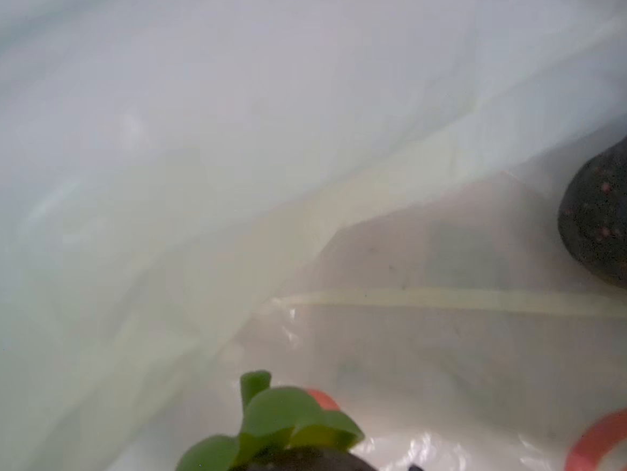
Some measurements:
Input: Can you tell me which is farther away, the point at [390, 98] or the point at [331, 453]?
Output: The point at [390, 98]
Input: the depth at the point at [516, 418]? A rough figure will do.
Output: 15 cm
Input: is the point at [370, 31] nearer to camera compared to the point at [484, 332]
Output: No
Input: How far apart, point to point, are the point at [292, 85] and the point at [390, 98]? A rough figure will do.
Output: 6 cm
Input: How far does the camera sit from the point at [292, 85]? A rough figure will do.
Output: 22 cm
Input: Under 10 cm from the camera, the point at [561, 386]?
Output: No
